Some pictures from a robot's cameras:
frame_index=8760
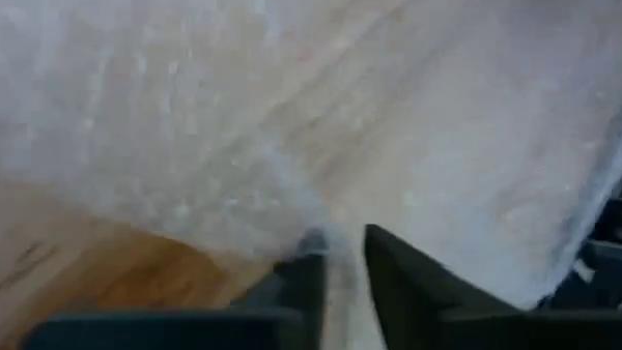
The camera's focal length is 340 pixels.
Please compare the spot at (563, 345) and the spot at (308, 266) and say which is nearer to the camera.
the spot at (563, 345)

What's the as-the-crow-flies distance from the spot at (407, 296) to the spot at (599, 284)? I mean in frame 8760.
23.7 cm

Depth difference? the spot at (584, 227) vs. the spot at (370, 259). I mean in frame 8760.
14.6 cm

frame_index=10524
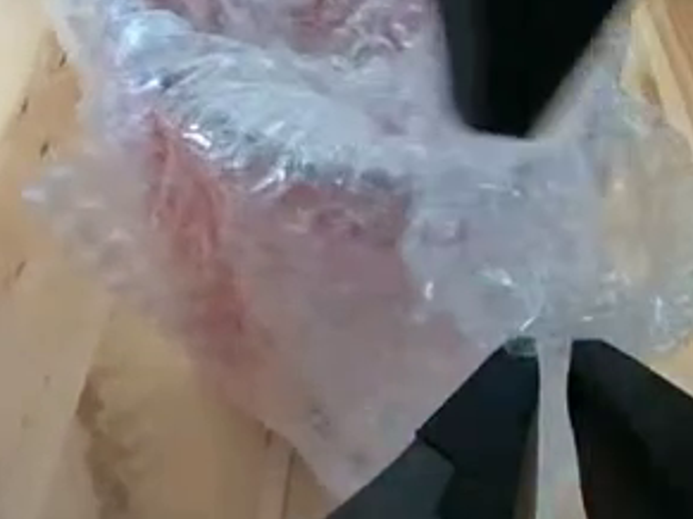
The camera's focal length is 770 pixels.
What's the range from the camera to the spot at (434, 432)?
7.5 cm

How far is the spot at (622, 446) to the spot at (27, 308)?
18.6 cm

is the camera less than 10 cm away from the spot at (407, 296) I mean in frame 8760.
yes

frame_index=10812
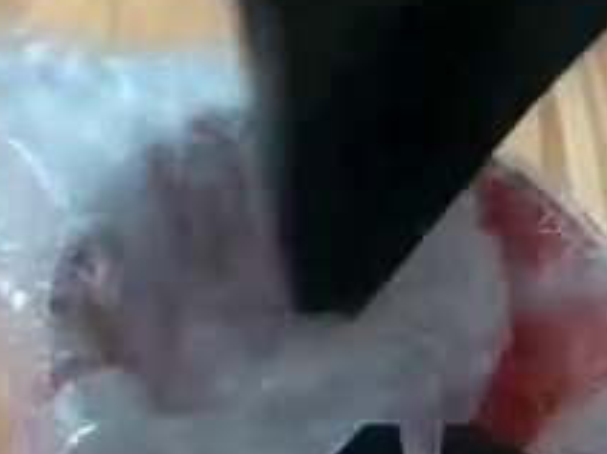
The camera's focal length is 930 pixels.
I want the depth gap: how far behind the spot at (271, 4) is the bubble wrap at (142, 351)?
2.4 cm

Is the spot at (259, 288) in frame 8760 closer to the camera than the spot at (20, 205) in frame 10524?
yes

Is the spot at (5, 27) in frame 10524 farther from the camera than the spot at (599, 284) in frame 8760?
yes

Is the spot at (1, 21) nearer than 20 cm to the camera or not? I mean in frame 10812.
no

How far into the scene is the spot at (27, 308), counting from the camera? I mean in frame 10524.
22.5 cm

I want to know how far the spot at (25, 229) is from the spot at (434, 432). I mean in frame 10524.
19.5 cm

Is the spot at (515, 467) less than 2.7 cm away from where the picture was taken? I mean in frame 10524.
no

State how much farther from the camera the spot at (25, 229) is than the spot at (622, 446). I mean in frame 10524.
16.5 cm

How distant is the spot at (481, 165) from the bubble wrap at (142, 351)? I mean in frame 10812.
5.4 cm

